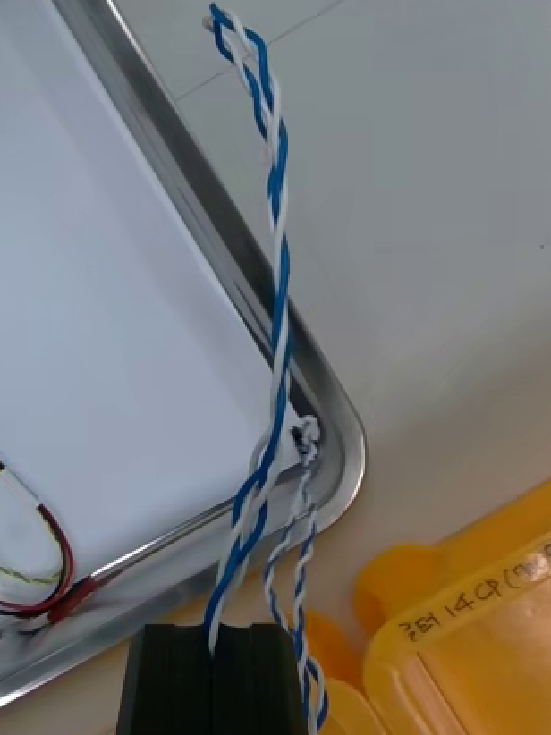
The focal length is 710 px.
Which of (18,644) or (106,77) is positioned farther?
(18,644)

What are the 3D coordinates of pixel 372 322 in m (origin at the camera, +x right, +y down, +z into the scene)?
(0.044, -0.021, 0.328)

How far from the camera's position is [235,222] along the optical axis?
11.55 inches

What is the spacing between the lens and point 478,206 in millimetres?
321

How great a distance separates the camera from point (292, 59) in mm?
305

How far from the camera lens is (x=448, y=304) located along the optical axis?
0.328 metres

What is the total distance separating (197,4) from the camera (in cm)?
29.7

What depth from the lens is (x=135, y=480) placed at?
1.092ft

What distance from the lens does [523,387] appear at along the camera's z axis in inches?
13.24

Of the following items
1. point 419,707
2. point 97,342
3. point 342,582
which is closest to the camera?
point 419,707

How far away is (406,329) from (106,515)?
165mm

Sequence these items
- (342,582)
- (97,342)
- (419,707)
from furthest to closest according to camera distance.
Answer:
1. (342,582)
2. (97,342)
3. (419,707)

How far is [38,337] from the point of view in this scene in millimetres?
319

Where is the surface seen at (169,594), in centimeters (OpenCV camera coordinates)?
(-4.7, 9.9, 31.6)

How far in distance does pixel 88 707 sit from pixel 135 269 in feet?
0.711

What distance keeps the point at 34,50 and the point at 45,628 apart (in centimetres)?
26.5

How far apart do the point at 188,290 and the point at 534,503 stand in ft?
0.592

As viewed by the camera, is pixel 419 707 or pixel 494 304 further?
pixel 494 304

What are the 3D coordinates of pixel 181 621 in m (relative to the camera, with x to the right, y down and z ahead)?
(-0.045, 0.120, 0.345)

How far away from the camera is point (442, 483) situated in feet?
1.125

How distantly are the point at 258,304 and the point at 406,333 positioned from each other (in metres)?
0.073

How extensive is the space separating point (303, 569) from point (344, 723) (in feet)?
0.203
